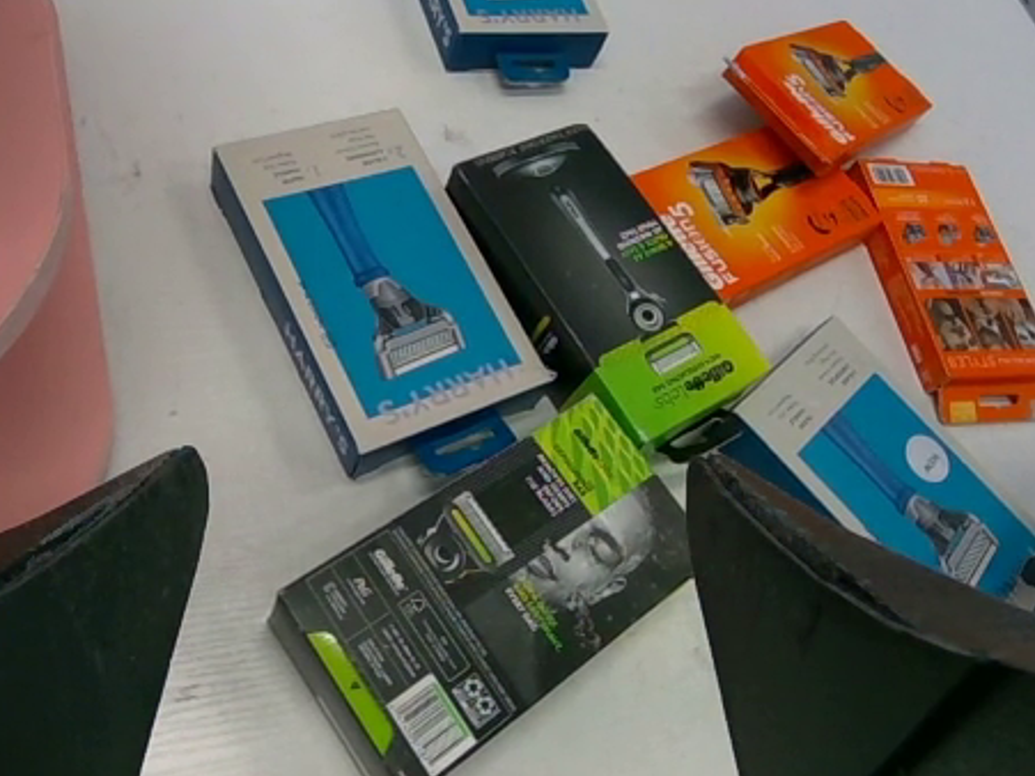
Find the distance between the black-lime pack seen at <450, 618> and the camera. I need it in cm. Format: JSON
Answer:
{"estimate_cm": 37.5}
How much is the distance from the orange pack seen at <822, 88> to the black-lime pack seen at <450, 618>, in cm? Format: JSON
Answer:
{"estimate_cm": 46.5}
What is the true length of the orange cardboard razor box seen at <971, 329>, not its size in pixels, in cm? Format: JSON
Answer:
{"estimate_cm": 19.7}
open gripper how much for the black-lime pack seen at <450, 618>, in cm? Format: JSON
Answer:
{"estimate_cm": 9.4}
